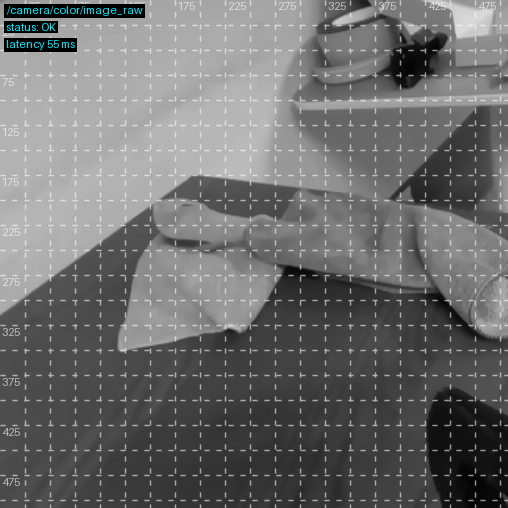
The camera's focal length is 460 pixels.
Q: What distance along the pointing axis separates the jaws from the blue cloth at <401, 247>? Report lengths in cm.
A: The blue cloth at <401, 247>: 32.1 cm.
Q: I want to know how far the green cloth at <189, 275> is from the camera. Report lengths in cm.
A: 53.8 cm from the camera.
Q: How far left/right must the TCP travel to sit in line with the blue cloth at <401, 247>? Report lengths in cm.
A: From here, 18.1 cm to the right.
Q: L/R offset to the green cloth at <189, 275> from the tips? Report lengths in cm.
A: My estimate is 2.2 cm to the left.
